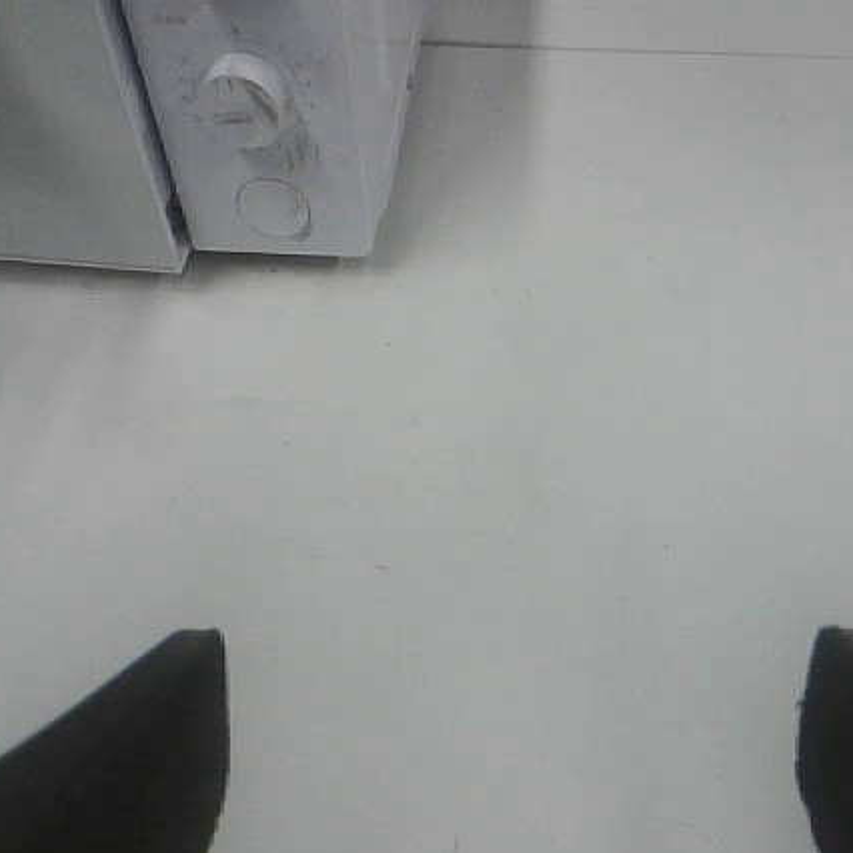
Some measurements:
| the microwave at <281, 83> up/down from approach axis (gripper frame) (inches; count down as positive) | -2.5 |
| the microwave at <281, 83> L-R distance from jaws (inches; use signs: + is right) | -3.8 |
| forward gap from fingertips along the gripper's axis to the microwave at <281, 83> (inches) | 14.5 |
